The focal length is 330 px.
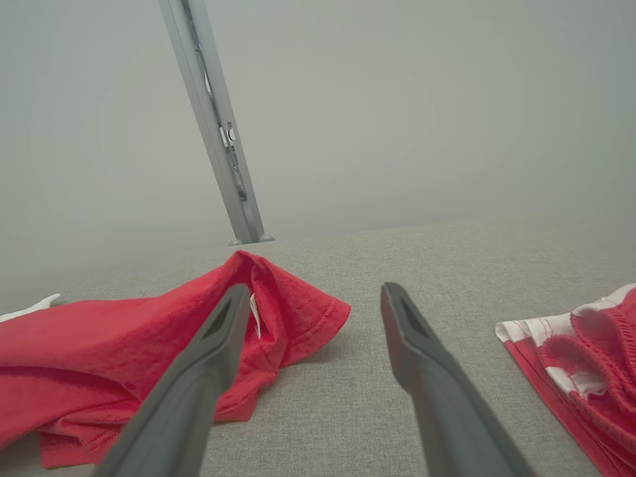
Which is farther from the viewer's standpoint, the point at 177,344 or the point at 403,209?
the point at 403,209

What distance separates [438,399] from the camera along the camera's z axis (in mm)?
65

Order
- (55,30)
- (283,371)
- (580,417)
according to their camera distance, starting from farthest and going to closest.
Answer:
(55,30) → (283,371) → (580,417)

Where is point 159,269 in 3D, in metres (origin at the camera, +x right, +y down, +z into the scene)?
(-0.226, 0.045, 0.454)

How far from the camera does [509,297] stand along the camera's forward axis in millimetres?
303

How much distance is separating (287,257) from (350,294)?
0.127 metres

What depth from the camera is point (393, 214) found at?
75.7 centimetres

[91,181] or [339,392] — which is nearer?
[339,392]

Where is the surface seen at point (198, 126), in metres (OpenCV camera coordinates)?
(-0.249, -0.231, 0.686)

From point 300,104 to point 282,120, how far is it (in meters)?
0.048

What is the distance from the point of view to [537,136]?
649 mm

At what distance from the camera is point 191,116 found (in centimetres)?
67.5

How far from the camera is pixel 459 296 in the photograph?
0.312 m

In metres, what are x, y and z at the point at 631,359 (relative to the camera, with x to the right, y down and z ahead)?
(0.193, 0.074, 0.190)

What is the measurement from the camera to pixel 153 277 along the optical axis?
16.99 inches

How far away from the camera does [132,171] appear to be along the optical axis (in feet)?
2.409

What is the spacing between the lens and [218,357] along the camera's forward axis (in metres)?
0.075

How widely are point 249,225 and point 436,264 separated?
0.534 meters

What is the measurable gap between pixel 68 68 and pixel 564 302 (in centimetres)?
88.9

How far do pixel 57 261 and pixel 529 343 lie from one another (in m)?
1.077

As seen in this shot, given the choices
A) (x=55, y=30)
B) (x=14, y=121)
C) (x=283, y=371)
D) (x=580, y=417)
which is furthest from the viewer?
(x=14, y=121)

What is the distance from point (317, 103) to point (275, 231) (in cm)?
30.5

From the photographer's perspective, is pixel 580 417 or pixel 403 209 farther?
pixel 403 209
